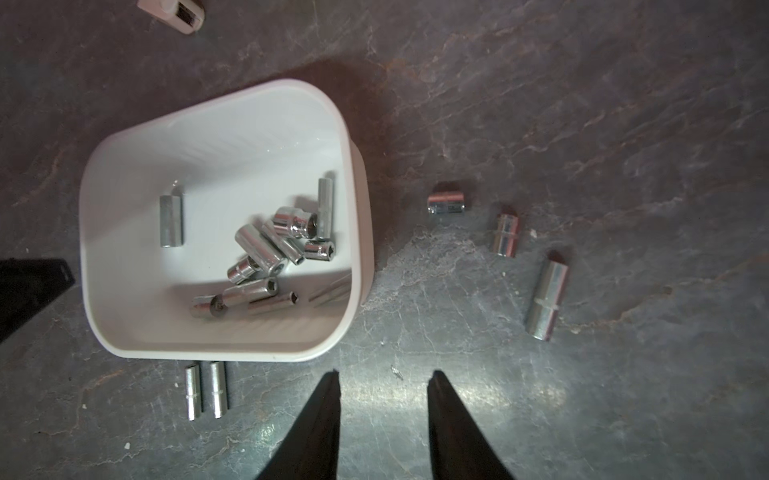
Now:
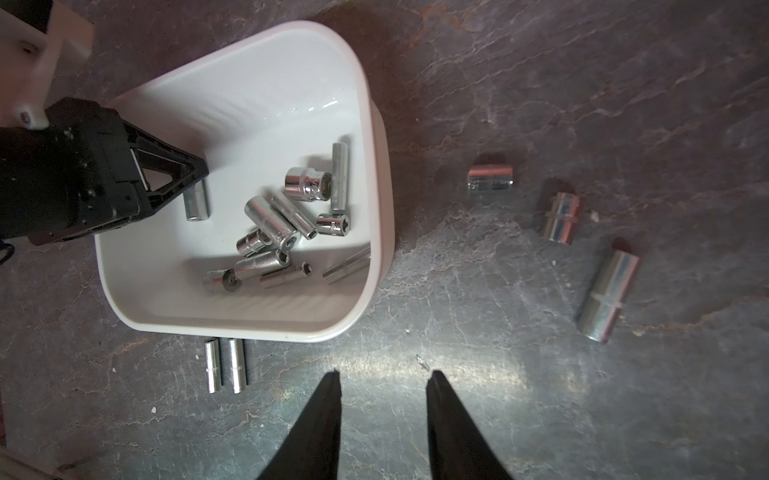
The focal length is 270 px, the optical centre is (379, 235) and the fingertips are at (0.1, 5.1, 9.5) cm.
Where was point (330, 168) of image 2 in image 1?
[315, 200]
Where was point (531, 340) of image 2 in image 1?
[490, 343]
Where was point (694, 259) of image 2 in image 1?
[612, 265]
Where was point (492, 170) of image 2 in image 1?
[447, 196]
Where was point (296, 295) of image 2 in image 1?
[283, 318]
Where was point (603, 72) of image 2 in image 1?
[531, 116]
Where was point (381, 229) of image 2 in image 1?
[361, 252]
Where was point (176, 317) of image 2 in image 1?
[162, 343]
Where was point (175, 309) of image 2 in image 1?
[161, 334]
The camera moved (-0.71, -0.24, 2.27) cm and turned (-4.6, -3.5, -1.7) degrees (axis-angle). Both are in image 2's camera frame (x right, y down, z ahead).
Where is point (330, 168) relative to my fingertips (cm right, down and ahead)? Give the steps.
Match in image 1: (315, 200)
Lens distortion: small
Without the rotation = (315, 200) rotated by (4.6, 3.5, 1.7) degrees = (333, 177)
Parallax in y = 177 - 168 = 9 px, too small to triangulate
Estimated depth ≈ 21.1 cm
Right of the camera ≈ -3.9 cm
Down from the camera ≈ -4.9 cm
Offset = (right, down, depth) - fingertips = (-3.9, -4.9, 21.1) - (0.1, 5.1, 9.5) = (-4.0, -10.0, 11.6) cm
Between the fingers? no
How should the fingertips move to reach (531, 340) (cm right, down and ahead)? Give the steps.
Match in image 1: (490, 343)
Lens distortion: small
Without the rotation = (490, 343) rotated by (4.6, 3.5, 1.7) degrees = (503, 325)
Parallax in x = 503 - 531 = -28 px
Pixels from centre = 503 - 379 = 124 px
Depth = (focal length × move right - pixels from centre × move ahead) / parallax = (270 × (-0.71) - 124 × 2.27) / (-28) = (-191.7 - 281.48) / (-28) = -473.18 / (-28) = 16.9 cm
Right of the camera ≈ 9.5 cm
Down from the camera ≈ 6.2 cm
Offset = (right, down, depth) - fingertips = (9.5, 6.2, 16.9) - (0.1, 5.1, 9.5) = (9.4, 1.1, 7.4) cm
Between the fingers? no
